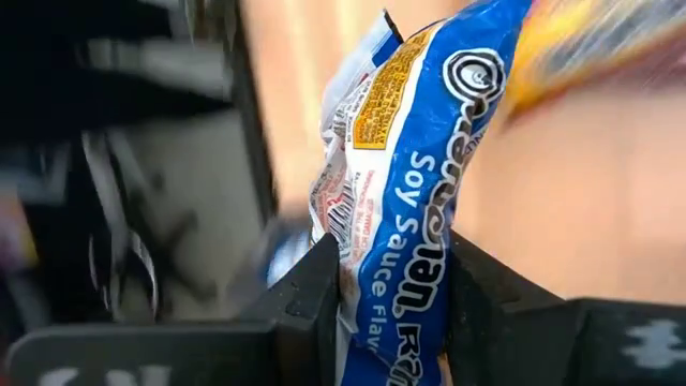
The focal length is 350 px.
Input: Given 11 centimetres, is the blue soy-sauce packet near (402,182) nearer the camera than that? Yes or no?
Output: yes
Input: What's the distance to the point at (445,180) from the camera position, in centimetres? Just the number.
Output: 7.4
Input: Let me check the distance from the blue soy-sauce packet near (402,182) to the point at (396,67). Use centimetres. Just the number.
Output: 3.1
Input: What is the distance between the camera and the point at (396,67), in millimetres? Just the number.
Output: 86
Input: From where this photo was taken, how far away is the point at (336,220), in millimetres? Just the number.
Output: 95
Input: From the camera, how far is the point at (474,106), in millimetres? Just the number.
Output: 75
